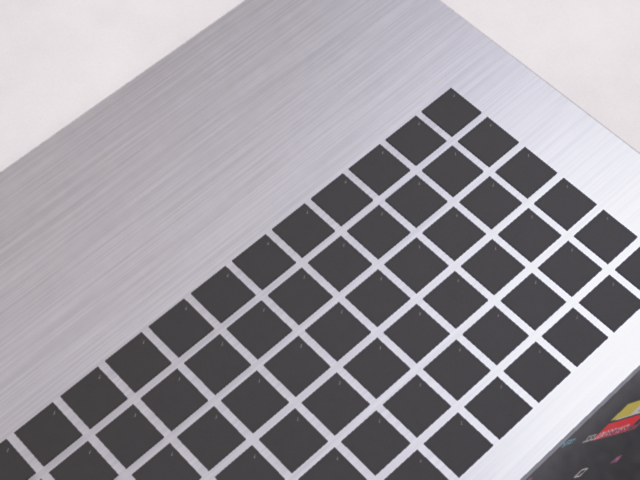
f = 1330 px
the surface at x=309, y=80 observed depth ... 51.2 centimetres
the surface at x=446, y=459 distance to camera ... 43.0 centimetres
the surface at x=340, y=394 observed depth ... 44.3 centimetres
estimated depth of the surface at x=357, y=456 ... 43.1 centimetres
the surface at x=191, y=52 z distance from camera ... 52.0 centimetres
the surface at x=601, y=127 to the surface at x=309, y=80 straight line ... 11.2 centimetres
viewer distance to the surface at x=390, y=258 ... 47.1 centimetres
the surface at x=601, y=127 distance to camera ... 49.9 centimetres
